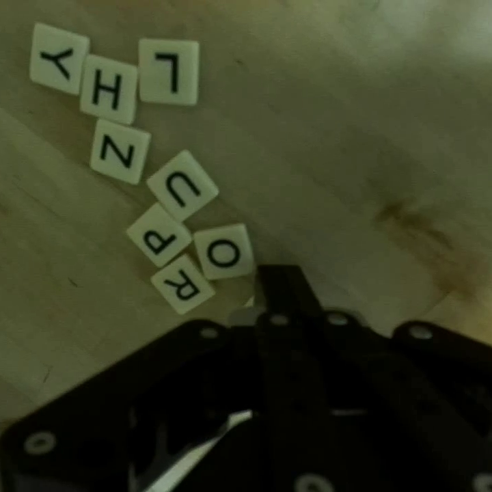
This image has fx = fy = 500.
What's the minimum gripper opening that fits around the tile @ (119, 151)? A grasp on the tile @ (119, 151) requires a jaw opening of about 1.9 centimetres.
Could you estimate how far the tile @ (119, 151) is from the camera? The range from the camera to the tile @ (119, 151) is 17.0 centimetres.
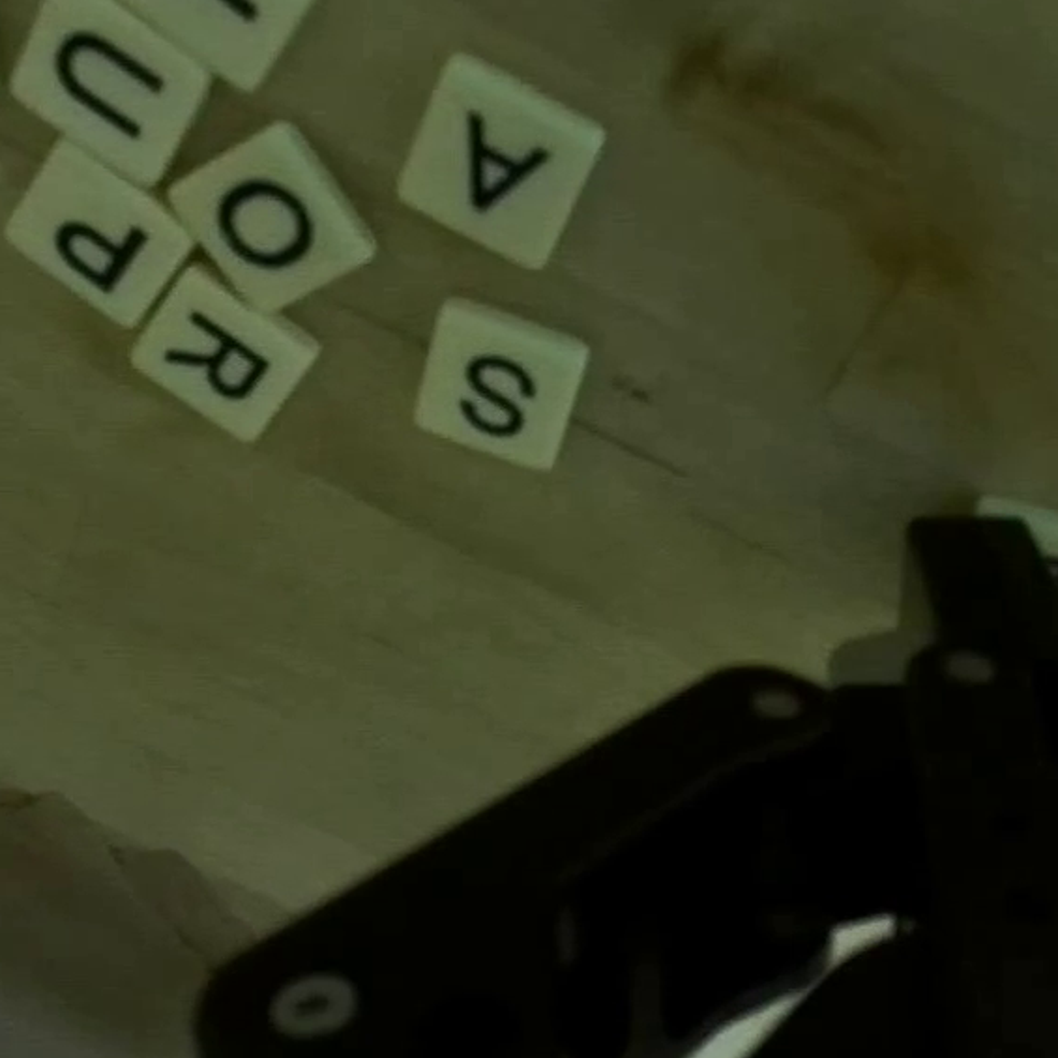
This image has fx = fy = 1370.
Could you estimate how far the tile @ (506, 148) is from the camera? The range from the camera to the tile @ (506, 148) is 15.3 centimetres.
